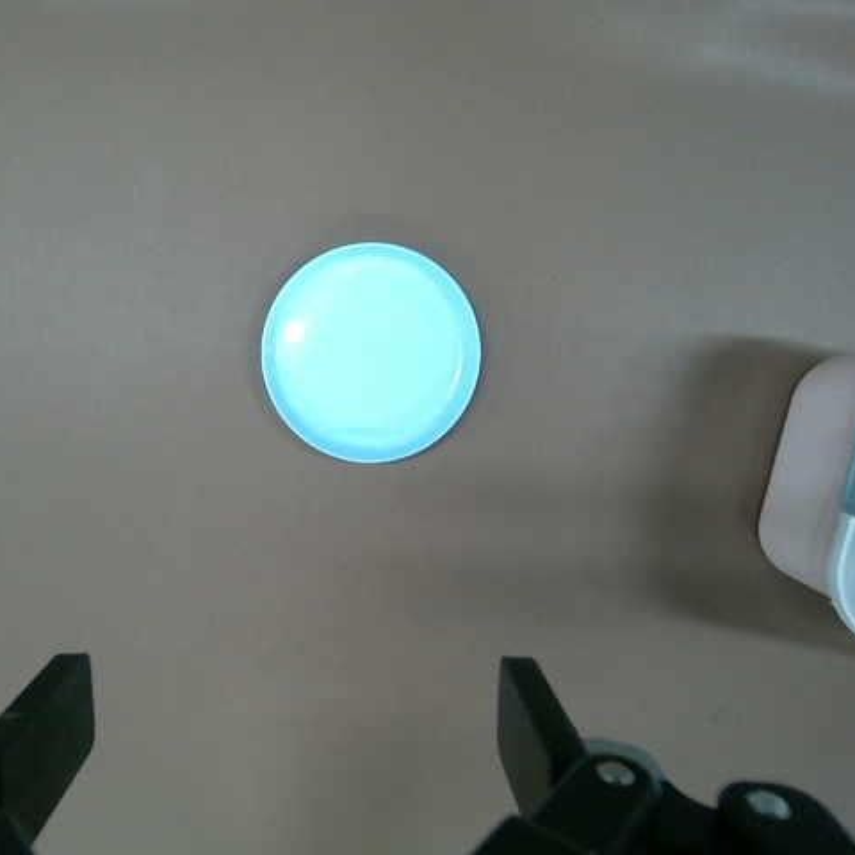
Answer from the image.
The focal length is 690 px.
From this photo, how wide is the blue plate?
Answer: 18cm.
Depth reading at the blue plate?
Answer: 60cm.
